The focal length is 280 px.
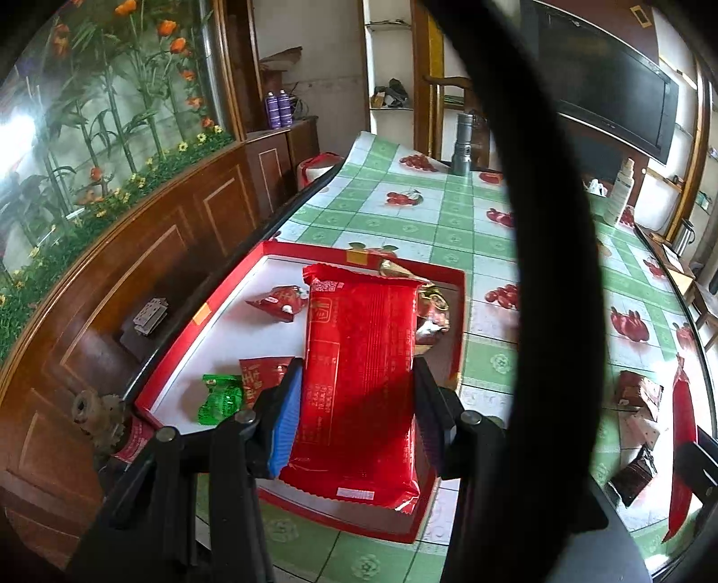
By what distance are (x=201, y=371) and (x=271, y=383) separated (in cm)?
9.4

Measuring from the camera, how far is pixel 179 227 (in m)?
0.886

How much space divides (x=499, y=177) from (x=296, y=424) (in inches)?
27.09

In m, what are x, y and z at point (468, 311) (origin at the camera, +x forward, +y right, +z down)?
(0.282, 0.121, 0.017)

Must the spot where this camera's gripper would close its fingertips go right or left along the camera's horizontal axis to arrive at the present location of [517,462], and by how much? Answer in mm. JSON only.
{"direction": "right", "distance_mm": 42}

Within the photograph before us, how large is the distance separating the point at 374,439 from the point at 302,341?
0.577 feet

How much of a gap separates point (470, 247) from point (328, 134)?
1.542 metres

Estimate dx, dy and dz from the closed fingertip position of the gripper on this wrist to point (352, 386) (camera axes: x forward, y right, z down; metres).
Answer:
(-0.022, -0.001, 0.002)

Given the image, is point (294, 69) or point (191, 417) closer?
point (191, 417)

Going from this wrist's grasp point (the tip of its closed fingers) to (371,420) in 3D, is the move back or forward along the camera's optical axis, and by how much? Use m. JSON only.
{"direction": "back", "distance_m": 0.028}

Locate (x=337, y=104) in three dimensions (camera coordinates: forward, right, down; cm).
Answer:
(137.0, -11.6, -115.5)

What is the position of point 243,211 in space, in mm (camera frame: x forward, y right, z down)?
(1271, -570, -429)

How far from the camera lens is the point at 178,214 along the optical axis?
86.5cm

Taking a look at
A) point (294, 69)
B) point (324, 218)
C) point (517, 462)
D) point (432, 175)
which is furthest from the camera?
point (294, 69)

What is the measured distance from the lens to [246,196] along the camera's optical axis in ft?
4.155

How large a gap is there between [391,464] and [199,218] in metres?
1.182

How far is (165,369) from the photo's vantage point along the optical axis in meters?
0.221

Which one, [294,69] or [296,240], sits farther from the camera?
[294,69]

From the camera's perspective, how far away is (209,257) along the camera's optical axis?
1088mm

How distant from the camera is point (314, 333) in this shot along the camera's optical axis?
118mm

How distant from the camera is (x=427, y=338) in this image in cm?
22.2

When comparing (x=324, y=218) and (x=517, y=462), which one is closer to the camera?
(x=517, y=462)

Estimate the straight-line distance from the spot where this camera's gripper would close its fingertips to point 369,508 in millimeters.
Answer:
121

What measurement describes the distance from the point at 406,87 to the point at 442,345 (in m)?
1.519

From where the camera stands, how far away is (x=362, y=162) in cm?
58.6

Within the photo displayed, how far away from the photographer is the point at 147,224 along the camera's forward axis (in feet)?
2.403

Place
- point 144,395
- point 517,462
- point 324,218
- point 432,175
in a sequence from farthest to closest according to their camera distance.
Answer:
1. point 432,175
2. point 324,218
3. point 144,395
4. point 517,462
